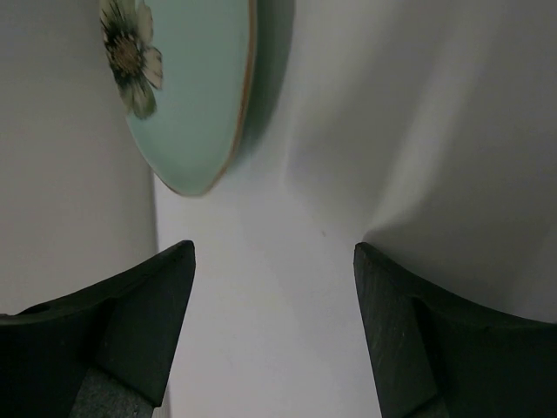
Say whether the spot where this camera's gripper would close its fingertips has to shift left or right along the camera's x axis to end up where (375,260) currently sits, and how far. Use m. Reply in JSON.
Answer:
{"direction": "right", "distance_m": 0.037}

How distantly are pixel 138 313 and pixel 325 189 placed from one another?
0.306 ft

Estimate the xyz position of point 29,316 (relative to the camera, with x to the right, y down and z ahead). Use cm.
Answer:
(-5.3, 2.3, 7.0)

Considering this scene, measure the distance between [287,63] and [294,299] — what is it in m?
0.126

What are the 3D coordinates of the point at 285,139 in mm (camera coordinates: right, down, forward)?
(0, -33, 169)

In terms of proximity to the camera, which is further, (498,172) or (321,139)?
(321,139)

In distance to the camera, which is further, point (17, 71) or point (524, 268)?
point (17, 71)

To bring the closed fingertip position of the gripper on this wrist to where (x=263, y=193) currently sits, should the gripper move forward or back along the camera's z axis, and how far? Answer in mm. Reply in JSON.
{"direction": "forward", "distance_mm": 47}

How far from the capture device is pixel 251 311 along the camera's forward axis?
0.794ft

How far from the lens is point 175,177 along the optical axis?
0.239 metres

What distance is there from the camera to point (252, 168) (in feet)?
0.649

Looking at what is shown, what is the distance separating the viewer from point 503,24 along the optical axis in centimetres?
9.0

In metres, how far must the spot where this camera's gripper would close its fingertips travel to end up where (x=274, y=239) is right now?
0.049

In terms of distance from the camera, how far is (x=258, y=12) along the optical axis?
0.529ft

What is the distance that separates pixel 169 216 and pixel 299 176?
0.201 meters

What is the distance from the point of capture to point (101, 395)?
3.02 inches

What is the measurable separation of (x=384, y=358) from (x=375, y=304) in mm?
17

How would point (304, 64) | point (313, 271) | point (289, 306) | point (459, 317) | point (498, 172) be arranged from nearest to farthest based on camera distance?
1. point (459, 317)
2. point (498, 172)
3. point (304, 64)
4. point (313, 271)
5. point (289, 306)

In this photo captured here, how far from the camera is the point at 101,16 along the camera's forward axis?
0.870ft

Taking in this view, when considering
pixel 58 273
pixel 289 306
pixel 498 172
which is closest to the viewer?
pixel 498 172

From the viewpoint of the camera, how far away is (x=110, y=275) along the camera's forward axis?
0.400m

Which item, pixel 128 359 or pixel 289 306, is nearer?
pixel 128 359

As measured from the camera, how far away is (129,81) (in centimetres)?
26.7

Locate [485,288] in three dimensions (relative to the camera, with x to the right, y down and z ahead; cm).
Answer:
(6.5, 2.7, 11.1)

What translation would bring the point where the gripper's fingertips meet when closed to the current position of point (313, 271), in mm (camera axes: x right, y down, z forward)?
(20, 14, 28)

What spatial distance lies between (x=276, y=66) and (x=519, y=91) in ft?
0.341

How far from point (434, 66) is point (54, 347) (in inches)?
4.73
